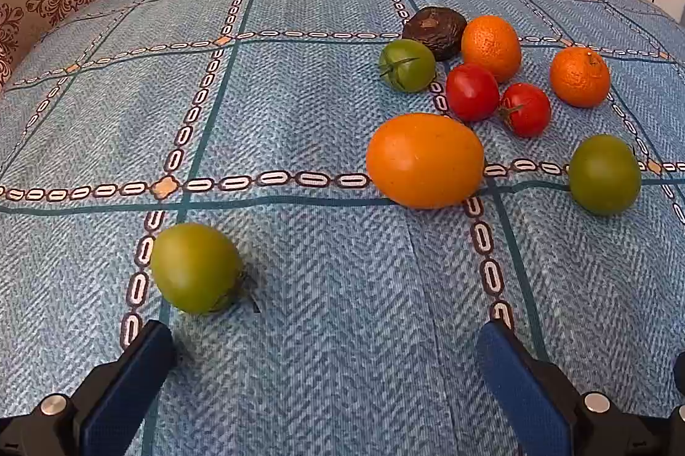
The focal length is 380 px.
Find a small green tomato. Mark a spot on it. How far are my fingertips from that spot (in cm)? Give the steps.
Where the fingertips would meet: pixel (320, 318), depth: about 13.1 cm
Small green tomato: pixel (196, 268), depth: about 10.4 cm
Ahead = object depth - fingertip depth = 10.4 - 13.1 = -2.7 cm
Right of the fingertips: about -3.6 cm
Down from the fingertips: about -2.1 cm
Distance = sqrt(ahead^2 + right^2 + down^2) = sqrt((-2.7)^2 + (-3.6)^2 + (-2.1)^2) = 5.0 cm
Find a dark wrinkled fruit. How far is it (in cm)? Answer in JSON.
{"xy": [434, 32], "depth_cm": 19.5}
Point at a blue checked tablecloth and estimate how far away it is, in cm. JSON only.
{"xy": [327, 431], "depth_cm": 9.7}
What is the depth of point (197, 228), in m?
0.111
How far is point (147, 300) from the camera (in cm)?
12.1
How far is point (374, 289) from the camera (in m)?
0.123
